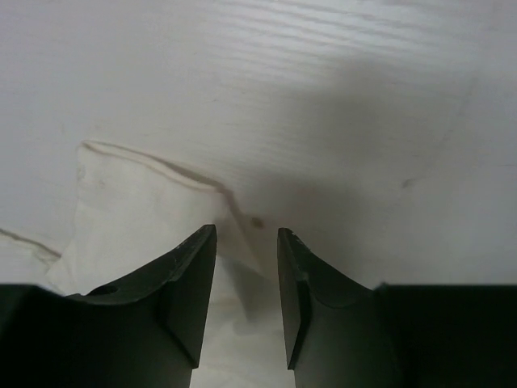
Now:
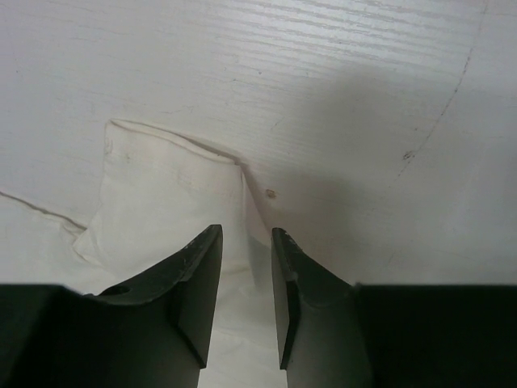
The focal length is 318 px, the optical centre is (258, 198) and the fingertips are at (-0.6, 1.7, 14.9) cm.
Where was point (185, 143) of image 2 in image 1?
[164, 168]
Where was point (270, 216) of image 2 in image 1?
[258, 245]
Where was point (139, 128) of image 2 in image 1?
[113, 151]
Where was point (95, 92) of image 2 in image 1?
[65, 112]
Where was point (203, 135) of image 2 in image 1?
[183, 159]
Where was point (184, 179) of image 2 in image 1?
[164, 207]
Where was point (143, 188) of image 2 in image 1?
[120, 215]
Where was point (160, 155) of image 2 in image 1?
[137, 180]
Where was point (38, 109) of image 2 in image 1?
[3, 130]
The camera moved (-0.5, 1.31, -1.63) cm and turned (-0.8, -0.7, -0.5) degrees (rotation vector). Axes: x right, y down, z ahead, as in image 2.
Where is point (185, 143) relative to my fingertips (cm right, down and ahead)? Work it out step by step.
Same point in image 1: (164, 168)
Lens distortion: small
With the camera's turn undone = (164, 168) rotated by (0.8, 0.7, 0.5) degrees = (168, 163)
Parallax in y = 163 − 143 = 20 px
Pixels from centre = 163 − 198 = -35 px
Depth = (focal length × move down − pixels from centre × move ahead) ÷ parallax = (318 × 1.31 − (-35) × (-1.63)) ÷ 20 = (416.58 − 57.05) ÷ 20 = 359.53 ÷ 20 = 18.0 cm
Right of the camera = (x − centre x) × depth ÷ focal length = (185 − 258) × 18.0 ÷ 318 = -4.1 cm
Down from the camera = (y − centre y) × depth ÷ focal length = (143 − 198) × 18.0 ÷ 318 = -3.1 cm
Offset = (right, down, depth) − fingertips = (-4.1, -3.1, 18.0) − (-0.6, 1.7, 14.9) = (-3.5, -4.8, 3.1) cm
If I closed now, would that point be between the fingertips? no
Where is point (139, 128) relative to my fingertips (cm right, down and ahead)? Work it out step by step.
Same point in image 1: (113, 151)
Lens distortion: small
With the camera's turn undone = (113, 151) rotated by (0.8, 0.7, 0.5) degrees = (118, 145)
Parallax in x = 118 − 139 = -21 px
Pixels from centre = 118 − 258 = -140 px
Depth = (focal length × move right − pixels from centre × move ahead) ÷ parallax = (318 × (-0.5) − (-140) × (-1.63)) ÷ (-21) = (-159 − 228.2) ÷ (-21) = -387.2 ÷ (-21) = 18.4 cm
Right of the camera = (x − centre x) × depth ÷ focal length = (139 − 258) × 18.4 ÷ 318 = -6.9 cm
Down from the camera = (y − centre y) × depth ÷ focal length = (128 − 198) × 18.4 ÷ 318 = -4.1 cm
Offset = (right, down, depth) − fingertips = (-6.9, -4.1, 18.4) − (-0.6, 1.7, 14.9) = (-6.3, -5.8, 3.5) cm
If I closed now, would that point be between the fingertips? no
